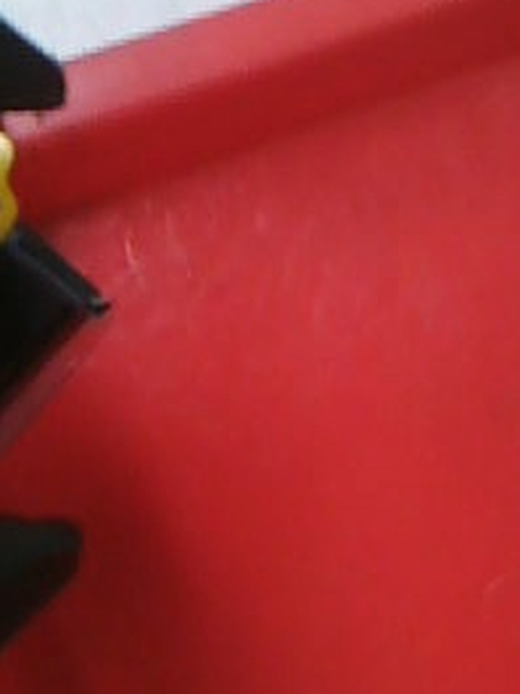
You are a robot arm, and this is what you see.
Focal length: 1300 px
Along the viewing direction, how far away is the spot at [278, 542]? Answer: That's 27.3 centimeters.
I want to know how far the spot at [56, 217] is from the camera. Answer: Approximately 26.6 centimeters.
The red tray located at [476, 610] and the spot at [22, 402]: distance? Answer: About 18.0 centimeters apart.
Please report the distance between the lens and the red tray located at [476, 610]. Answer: Depth: 28.1 centimeters.
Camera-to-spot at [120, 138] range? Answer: I'd estimate 24.8 centimeters.
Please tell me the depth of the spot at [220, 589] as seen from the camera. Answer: The depth is 27.1 centimeters.
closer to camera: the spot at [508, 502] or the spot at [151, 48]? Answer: The spot at [151, 48].
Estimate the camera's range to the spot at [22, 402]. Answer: It's 12.3 centimeters away.
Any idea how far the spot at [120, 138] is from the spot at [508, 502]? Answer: Approximately 11.5 centimeters.
